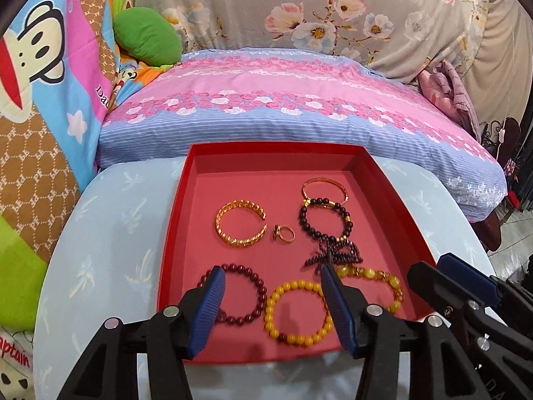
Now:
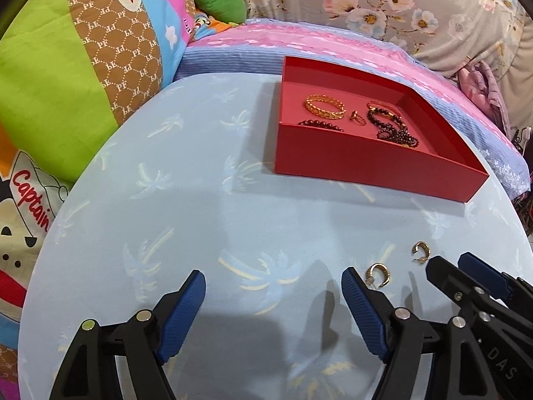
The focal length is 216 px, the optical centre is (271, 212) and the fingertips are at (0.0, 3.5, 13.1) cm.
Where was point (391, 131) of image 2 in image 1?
[327, 246]
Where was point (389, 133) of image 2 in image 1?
[324, 251]
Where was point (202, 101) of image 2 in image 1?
[109, 233]
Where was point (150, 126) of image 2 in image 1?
[69, 280]
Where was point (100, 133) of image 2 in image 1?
[34, 280]
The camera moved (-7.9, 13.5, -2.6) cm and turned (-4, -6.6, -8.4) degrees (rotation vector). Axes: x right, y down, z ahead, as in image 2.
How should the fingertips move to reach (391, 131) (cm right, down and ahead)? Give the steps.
Same point in image 1: (327, 246)
Lens distortion: too large to triangulate
Depth by eye ≈ 23.3 cm
Right of the camera ≈ 15.4 cm
Down from the camera ≈ -10.4 cm
From the fingertips = (right, down, depth) - fingertips = (15.4, -10.4, 23.3) - (0.0, 3.5, 13.1) = (15.4, -13.9, 10.2) cm
Between the fingers? no
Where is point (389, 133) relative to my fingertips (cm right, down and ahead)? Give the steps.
Same point in image 1: (324, 251)
Lens distortion: too large to triangulate
Depth by eye ≈ 23.0 cm
Right of the camera ≈ 14.8 cm
Down from the camera ≈ -9.9 cm
From the fingertips = (right, down, depth) - fingertips = (14.8, -9.9, 23.0) - (0.0, 3.5, 13.1) = (14.8, -13.4, 9.9) cm
Between the fingers? no
